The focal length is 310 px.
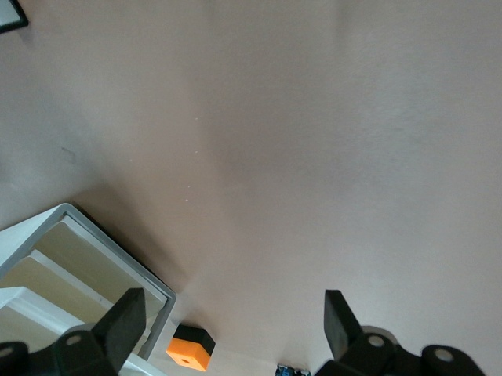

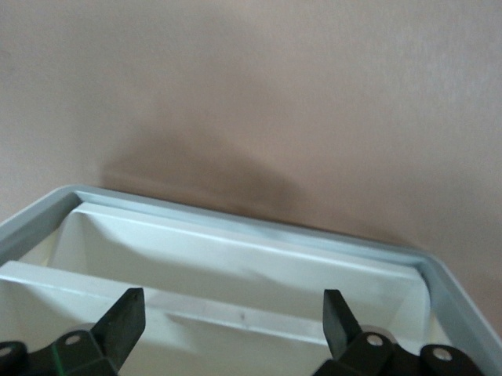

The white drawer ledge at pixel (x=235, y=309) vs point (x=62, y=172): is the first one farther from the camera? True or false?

False.

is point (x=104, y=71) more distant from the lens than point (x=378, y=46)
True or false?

True.

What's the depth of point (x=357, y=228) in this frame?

8.8 inches.

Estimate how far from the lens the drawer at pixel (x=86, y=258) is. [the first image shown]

20.5 inches.

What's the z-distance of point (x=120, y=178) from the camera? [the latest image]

9.2 inches.

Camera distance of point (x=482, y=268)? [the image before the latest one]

12.8 inches.

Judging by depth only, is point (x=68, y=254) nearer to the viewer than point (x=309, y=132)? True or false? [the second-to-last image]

False.

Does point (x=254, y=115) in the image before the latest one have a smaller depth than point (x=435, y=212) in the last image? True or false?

False.

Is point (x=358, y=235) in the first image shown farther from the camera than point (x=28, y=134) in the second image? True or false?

True.

